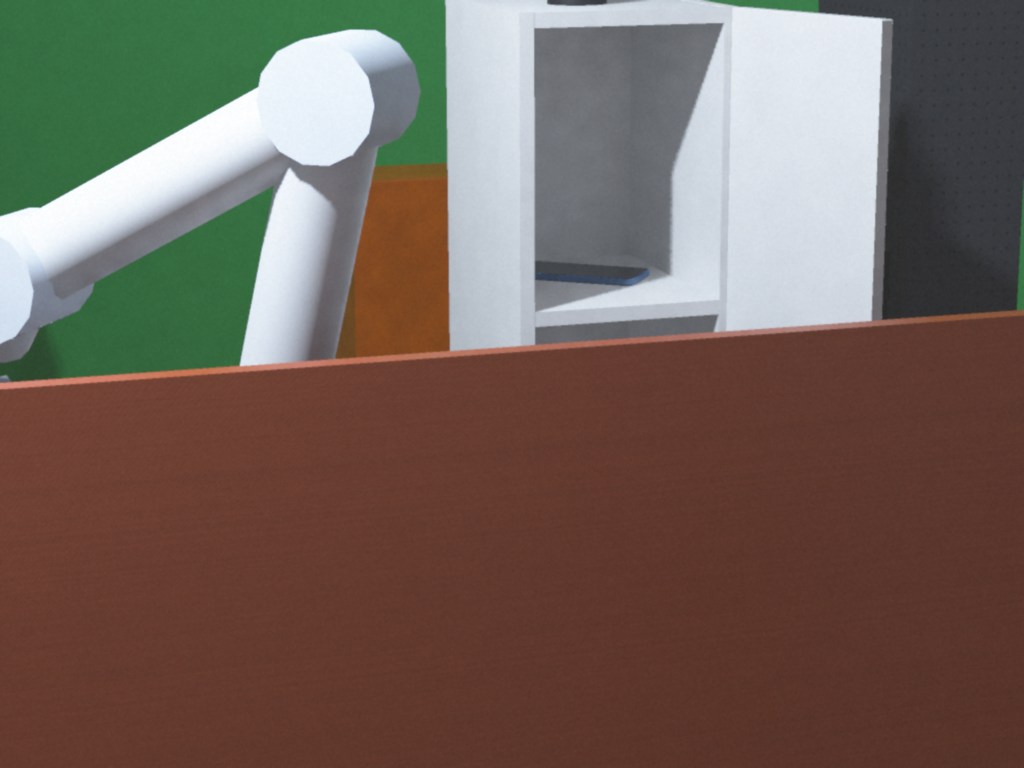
Operator: Estimate the camera's range to the phone at pixel column 589, row 273.
Robot: 2.40 m
Operator: Estimate the camera's range to the spot at pixel column 758, row 228.
Robot: 2.23 m
Operator: Estimate the camera's range to the spot at pixel column 77, row 300.
Robot: 1.94 m
Operator: Estimate the camera's range to the spot at pixel column 306, row 199.
Robot: 1.82 m
Operator: Estimate the camera's range to the spot at pixel column 765, row 154.
Robot: 2.21 m
Operator: Estimate the camera's range to the spot at pixel column 607, row 237.
Robot: 2.54 m
